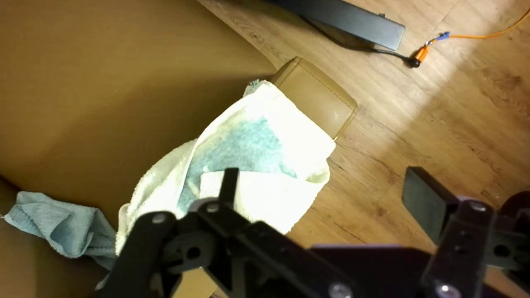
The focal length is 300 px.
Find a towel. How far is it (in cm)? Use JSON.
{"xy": [263, 140], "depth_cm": 33.4}
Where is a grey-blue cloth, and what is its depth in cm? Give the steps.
Location: (72, 224)
Edges: (56, 251), (70, 203)
Size in pixels = √((70 - 56)² + (251 - 203)²) = 50 px
Actual size ≈ 8.6 cm
Depth = focal length × actual size / size in pixels = 300 × 8.6 / 50 = 51.6 cm
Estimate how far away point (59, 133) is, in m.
0.565
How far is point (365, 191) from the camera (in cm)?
109.9
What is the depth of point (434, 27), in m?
1.010
